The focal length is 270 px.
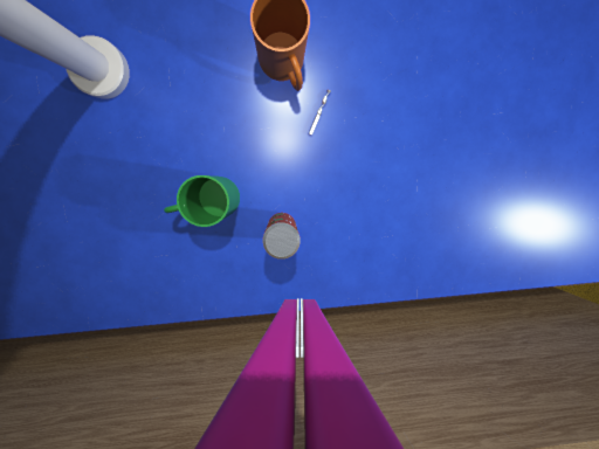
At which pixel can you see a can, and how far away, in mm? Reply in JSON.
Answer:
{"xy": [281, 236], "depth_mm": 384}

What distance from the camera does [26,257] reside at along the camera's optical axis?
0.499m

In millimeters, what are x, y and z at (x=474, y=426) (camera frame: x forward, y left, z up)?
(340, -217, -251)

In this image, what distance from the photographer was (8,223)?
19.20 inches

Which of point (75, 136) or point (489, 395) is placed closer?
point (489, 395)

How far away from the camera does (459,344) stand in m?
0.500

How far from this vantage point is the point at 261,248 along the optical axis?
52.2 centimetres

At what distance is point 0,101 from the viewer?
0.456 metres

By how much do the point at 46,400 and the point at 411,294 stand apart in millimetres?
656

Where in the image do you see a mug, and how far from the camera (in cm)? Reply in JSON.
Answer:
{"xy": [206, 200], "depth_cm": 49.7}

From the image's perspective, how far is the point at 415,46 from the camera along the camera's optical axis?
1.577ft

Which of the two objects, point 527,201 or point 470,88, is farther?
point 527,201

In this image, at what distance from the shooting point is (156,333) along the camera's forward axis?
615 millimetres

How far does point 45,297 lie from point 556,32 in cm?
105.2

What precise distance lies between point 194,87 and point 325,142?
9.63 inches

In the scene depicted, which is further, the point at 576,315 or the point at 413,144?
the point at 576,315

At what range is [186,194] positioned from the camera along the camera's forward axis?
16.82 inches

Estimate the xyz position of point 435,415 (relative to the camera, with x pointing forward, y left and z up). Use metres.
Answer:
(0.359, -0.178, -0.250)

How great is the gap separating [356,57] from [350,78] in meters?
0.036
